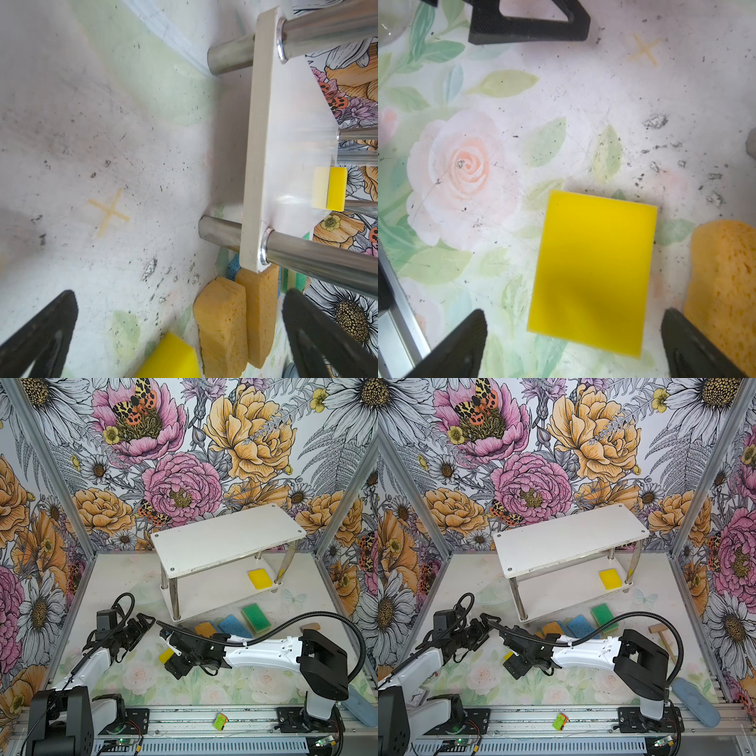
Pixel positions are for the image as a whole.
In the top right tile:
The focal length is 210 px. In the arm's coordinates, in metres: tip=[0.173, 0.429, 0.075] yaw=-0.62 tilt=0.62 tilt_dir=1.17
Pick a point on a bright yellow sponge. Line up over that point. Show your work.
Bright yellow sponge: pixel (593, 272)
Where the gripper would land: (581, 297)
Gap right in the picture ≈ 0.008 m
Gap up in the picture ≈ 0.014 m
Picture right, in the arm's axes = (cos(yaw), sin(yaw)) = (cos(-0.62), sin(-0.62)) = (0.814, -0.581)
Picture up, in the arm's axes = (-sin(yaw), cos(yaw)) = (0.581, 0.814)
Move = gap right × picture right + gap up × picture up = 0.008 × (0.814, -0.581) + 0.014 × (0.581, 0.814) = (0.015, 0.007) m
Goal = tip + move = (0.173, 0.429) + (0.015, 0.007) = (0.188, 0.436) m
Distance to move = √(0.015² + 0.007²) = 0.017 m
Lined up to begin with (within 0.02 m)? 0.017 < 0.02, so yes
